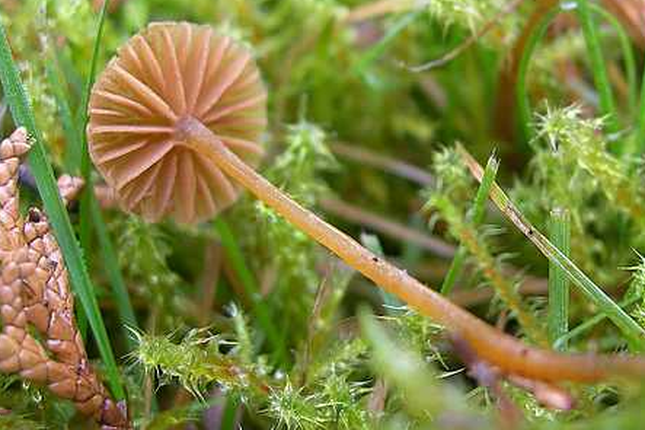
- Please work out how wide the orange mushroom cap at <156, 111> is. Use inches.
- 0.4 inches.
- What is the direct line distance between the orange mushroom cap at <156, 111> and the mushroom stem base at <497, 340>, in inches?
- 1.0 inches.
